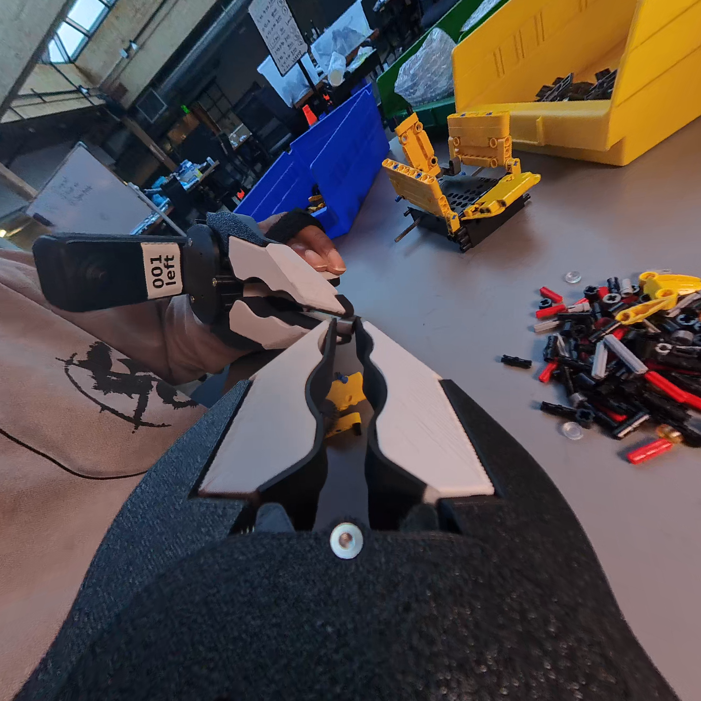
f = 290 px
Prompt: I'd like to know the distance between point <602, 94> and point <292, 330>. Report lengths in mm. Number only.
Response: 335

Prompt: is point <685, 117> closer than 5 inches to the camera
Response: no

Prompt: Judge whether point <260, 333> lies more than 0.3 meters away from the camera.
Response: no

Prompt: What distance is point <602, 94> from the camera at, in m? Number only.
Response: 0.252

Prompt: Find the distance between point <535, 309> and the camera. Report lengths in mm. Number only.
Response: 197

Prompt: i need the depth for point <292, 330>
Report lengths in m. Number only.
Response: 0.167

